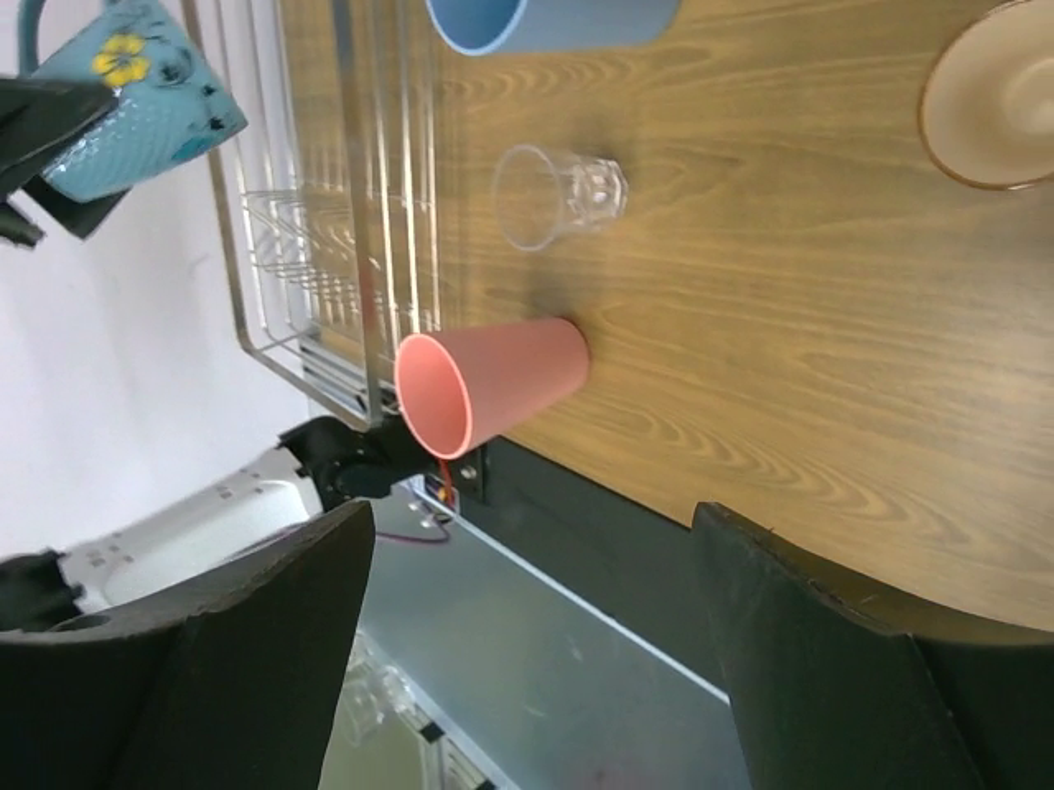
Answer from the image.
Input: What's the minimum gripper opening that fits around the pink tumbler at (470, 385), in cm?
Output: It's about 7.3 centimeters across.
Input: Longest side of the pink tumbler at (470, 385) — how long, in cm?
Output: close to 14.1 centimeters
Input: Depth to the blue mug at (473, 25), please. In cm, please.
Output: 33.2 centimeters from the camera.
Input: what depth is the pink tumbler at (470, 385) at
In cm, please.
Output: The depth is 40.5 centimeters.
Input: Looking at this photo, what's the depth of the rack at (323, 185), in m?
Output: Its depth is about 0.730 meters.
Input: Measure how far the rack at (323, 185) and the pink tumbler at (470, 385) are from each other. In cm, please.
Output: Best guess: 44.8 centimeters.
